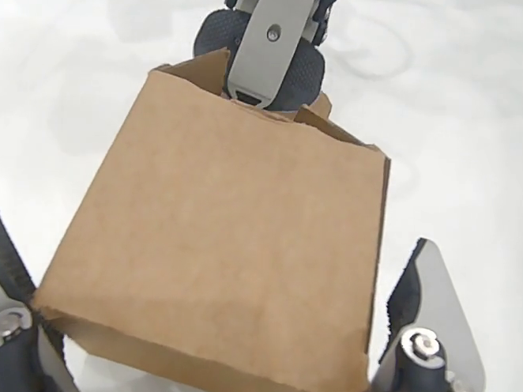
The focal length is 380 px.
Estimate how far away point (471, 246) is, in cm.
21.3
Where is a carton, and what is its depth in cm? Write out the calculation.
Pixel: (220, 246)
Edge pixels: (85, 195), (371, 302)
Size in the image = √((371 − 85)² + (302 − 195)²) = 305 px
Physical size ≈ 7.9 cm
Distance from the camera = focal length × physical size ÷ size in the image = 380 × 7.9 ÷ 305 = 9.8 cm
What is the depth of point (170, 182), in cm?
10.2
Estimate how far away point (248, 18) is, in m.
0.161
